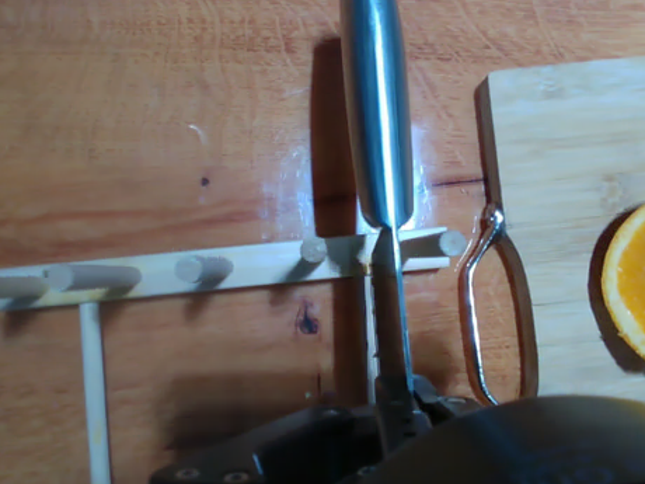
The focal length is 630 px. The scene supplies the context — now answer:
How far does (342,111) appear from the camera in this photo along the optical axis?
0.32 meters

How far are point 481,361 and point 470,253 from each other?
53 millimetres

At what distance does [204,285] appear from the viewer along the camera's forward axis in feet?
0.96

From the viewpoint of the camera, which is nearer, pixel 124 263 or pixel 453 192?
pixel 124 263

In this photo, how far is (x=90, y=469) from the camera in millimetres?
295

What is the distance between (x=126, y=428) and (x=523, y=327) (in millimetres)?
197

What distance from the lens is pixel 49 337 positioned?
0.30 m

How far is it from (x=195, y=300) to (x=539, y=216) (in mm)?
168

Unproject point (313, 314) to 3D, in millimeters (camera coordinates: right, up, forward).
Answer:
(-4, -36, 310)

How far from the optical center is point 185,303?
1.009 feet

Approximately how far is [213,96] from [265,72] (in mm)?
29

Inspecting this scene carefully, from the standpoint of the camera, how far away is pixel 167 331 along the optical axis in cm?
30.6

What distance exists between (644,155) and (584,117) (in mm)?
33

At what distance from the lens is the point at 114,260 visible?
0.955 feet

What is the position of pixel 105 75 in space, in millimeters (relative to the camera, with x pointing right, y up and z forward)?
(-109, 84, 315)

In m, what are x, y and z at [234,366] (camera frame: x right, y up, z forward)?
(-0.043, -0.061, 0.307)

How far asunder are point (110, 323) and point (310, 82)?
155 millimetres

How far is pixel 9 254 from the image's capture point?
0.31 metres

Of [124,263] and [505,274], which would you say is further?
[505,274]

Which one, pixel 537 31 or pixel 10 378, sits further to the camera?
pixel 537 31

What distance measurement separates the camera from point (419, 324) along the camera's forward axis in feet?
1.02
